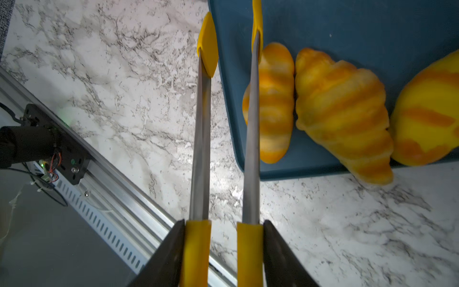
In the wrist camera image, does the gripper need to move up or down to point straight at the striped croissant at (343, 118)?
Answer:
up
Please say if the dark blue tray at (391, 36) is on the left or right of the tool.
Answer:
right
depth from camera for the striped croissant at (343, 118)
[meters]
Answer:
0.144
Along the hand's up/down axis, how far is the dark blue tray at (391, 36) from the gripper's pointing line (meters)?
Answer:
up by 0.103
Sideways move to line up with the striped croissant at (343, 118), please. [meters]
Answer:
right by 0.106
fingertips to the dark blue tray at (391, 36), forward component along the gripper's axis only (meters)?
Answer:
0.143
